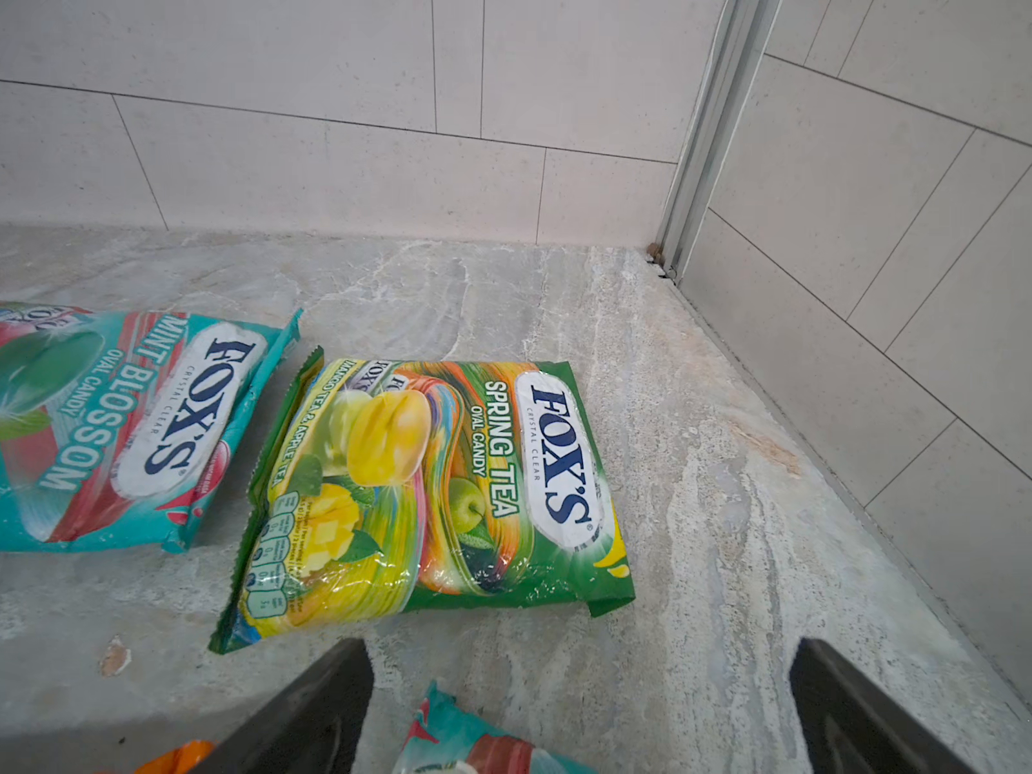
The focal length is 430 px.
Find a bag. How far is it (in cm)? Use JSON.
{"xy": [119, 398], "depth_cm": 18.4}
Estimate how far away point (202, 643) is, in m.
0.154
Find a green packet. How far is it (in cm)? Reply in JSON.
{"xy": [433, 495], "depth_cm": 17.3}
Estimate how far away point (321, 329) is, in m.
0.280
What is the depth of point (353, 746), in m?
0.088
